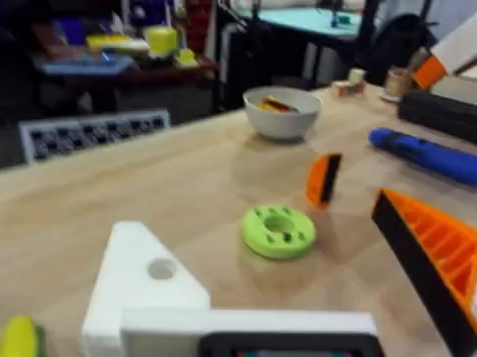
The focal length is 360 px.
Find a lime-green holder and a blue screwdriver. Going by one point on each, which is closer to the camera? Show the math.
Lime-green holder: at (279, 230), depth ~ 46.3 cm
Blue screwdriver: at (434, 157), depth ~ 59.4 cm
Comparison: 46.3 < 59.4
Closer: lime-green holder
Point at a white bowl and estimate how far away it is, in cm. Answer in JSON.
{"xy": [282, 111], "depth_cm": 70.5}
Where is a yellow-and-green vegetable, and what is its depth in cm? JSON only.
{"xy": [20, 338], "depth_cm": 29.7}
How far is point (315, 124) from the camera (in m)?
0.785
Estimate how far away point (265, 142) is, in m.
0.700
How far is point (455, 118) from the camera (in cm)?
72.5
